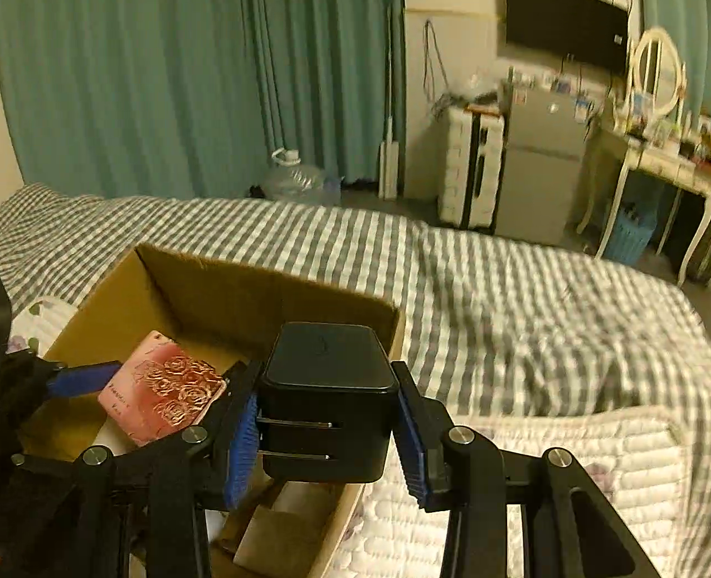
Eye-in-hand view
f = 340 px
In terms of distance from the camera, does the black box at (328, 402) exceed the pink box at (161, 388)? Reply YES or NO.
NO
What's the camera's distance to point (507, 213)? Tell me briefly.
Depth: 5.3 ft.
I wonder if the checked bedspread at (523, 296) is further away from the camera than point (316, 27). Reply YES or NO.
NO
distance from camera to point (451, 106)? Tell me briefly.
About 4.9 ft from the camera.
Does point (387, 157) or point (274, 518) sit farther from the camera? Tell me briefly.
My answer is point (387, 157).
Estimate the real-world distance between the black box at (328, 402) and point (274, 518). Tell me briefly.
Straight line: 0.5 ft.
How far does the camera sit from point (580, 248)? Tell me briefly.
It's roughly 5.3 ft from the lens.
